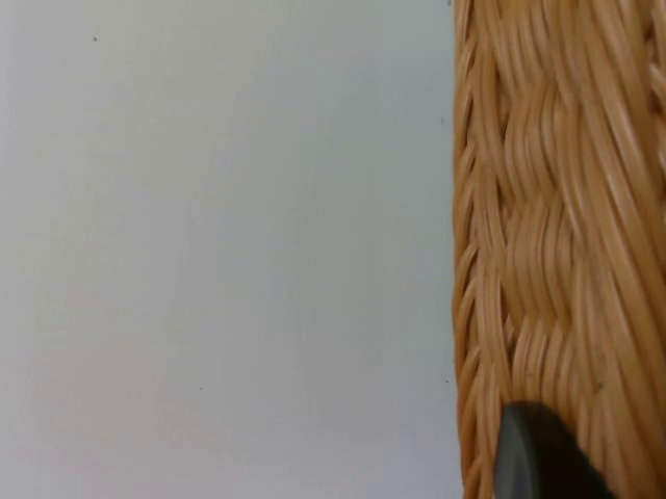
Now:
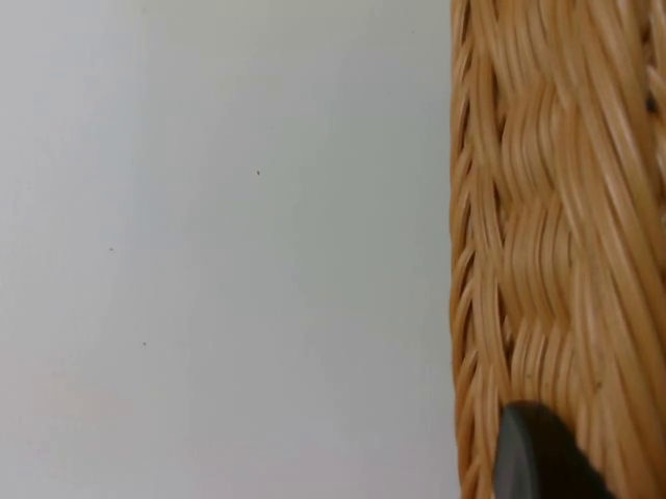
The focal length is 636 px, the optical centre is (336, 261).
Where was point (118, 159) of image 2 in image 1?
out of view
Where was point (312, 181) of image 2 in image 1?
[154, 61]
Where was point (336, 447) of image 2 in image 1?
[179, 300]
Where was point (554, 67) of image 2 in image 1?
moved
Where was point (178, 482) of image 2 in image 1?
[23, 325]
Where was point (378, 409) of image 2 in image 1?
[218, 268]
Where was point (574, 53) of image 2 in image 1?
moved
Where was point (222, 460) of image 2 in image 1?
[66, 307]
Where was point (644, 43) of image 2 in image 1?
moved
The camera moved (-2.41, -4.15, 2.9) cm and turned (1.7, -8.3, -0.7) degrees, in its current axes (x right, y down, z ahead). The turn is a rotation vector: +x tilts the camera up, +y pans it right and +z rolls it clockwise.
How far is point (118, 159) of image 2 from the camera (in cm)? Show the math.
In image 1: out of view, so can't triangulate
Depth: about 20.8 cm
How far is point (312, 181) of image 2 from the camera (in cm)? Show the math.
In image 1: (154, 61)
Lens distortion: small
Corrected for the turn = (154, 61) rotated by (-1.7, 8.3, 0.7) degrees = (254, 86)
Disparity in y = 86 - 181 = -95 px
Pixels from centre = 86 - 261 = -175 px
Depth = (focal length * move down - pixels from centre * move ahead) / disparity = (636 * (-4.15) - (-175) * 2.9) / (-95) = (-2639.4 - (-507.5)) / (-95) = -2131.9 / (-95) = 22.4 cm
